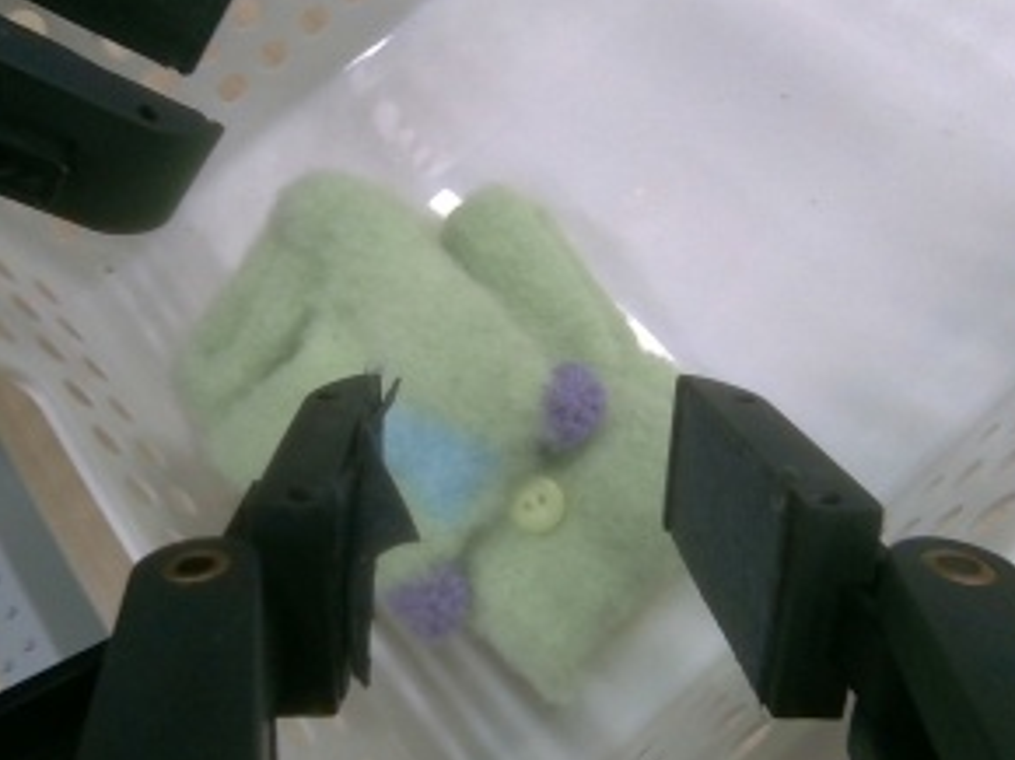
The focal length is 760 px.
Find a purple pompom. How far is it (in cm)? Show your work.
Position in the image: (575, 408)
Edges: (567, 449), (581, 366)
Size in pixels = √((581 − 567)² + (449 − 366)²) = 84 px
Physical size ≈ 1.6 cm
Distance from the camera = focal length × physical size / size in pixels = 760 × 1.6 / 84 = 14.5 cm
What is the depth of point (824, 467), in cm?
7.4
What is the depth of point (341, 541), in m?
0.07
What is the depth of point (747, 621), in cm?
7.6
